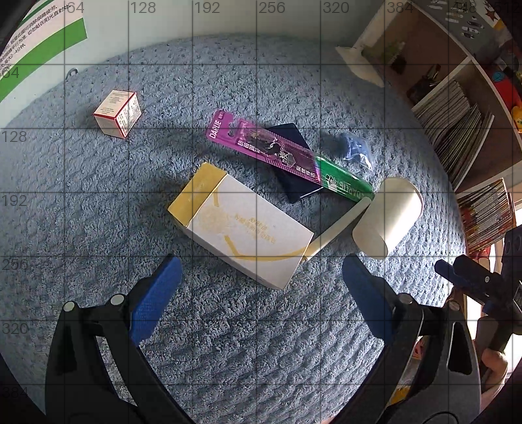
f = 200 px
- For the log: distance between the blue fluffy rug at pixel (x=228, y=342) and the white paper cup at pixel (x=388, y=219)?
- Roughly 0.197 m.
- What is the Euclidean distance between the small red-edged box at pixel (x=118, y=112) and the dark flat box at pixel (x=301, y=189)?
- Around 0.205 m.
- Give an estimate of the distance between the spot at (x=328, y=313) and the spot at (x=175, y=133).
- roughly 0.256 m
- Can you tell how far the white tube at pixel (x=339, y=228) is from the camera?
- Approximately 0.202 m.
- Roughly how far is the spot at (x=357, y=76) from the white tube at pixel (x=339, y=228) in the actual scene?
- That's roughly 0.357 m.
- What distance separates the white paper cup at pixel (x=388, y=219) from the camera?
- Approximately 0.176 m.
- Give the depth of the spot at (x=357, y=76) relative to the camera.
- 0.337 m, roughly.
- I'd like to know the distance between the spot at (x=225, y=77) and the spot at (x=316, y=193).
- Around 0.204 m, point to point.
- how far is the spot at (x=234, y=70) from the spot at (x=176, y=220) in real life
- About 0.235 m apart.
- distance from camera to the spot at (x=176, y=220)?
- The depth is 0.157 m.
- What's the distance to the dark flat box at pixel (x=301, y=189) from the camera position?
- It's 0.197 m away.
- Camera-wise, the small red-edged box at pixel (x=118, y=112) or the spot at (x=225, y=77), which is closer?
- The small red-edged box at pixel (x=118, y=112) is closest.
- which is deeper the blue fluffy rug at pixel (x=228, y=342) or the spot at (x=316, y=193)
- My answer is the spot at (x=316, y=193).
